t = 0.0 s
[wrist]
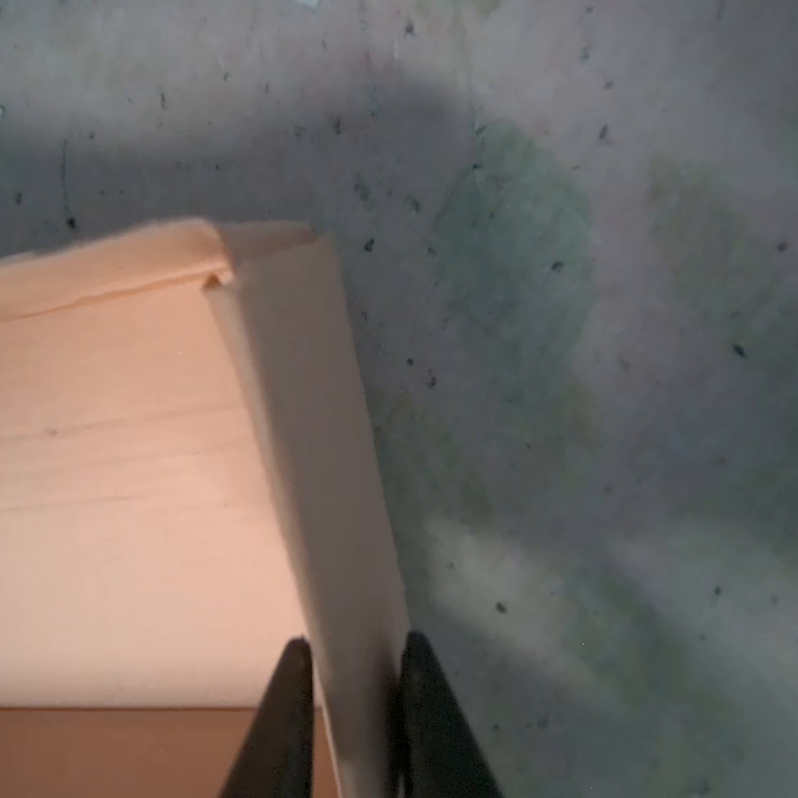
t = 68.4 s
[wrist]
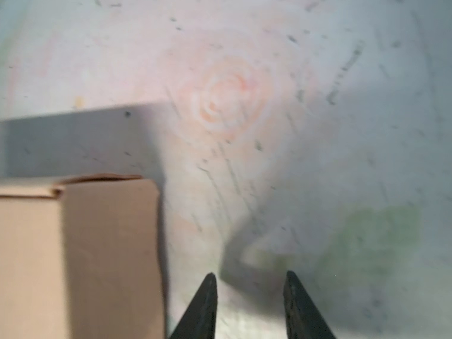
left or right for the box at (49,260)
left

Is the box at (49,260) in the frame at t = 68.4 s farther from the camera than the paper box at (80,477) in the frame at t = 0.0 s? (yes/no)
No

